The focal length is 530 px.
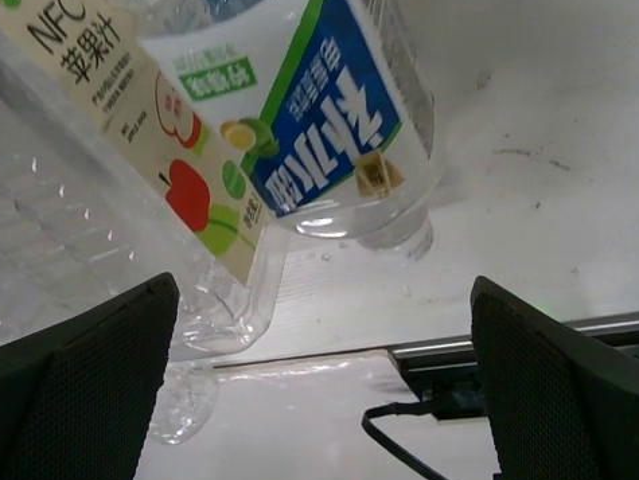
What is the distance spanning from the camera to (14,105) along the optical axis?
239 millimetres

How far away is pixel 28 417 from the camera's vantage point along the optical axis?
0.083 metres

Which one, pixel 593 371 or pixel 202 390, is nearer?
pixel 593 371

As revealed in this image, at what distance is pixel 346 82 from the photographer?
0.134 meters

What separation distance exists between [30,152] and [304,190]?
0.092 m

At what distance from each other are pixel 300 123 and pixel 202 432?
0.468m

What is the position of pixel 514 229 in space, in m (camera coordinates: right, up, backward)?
(0.097, 0.005, -0.256)

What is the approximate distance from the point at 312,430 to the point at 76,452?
0.423m

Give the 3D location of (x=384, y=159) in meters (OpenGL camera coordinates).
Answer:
(0.019, 0.023, -0.151)

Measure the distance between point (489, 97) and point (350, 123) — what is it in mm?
87

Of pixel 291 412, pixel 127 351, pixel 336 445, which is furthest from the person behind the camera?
pixel 336 445

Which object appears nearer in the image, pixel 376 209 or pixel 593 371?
pixel 593 371

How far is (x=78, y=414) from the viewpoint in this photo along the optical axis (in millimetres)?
98

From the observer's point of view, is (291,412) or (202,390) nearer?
(202,390)

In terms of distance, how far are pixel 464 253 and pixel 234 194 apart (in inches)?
5.03

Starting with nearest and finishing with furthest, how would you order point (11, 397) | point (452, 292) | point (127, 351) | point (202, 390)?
point (11, 397) → point (127, 351) → point (452, 292) → point (202, 390)

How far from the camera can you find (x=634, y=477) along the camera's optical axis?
64 millimetres

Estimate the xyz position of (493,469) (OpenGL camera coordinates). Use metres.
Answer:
(0.174, -0.231, -0.523)

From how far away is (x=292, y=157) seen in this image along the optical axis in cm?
15.5

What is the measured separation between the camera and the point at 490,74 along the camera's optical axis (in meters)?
0.194

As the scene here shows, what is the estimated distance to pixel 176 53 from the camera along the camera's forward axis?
0.436 ft

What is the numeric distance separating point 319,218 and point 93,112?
0.076 m

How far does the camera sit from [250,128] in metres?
0.149
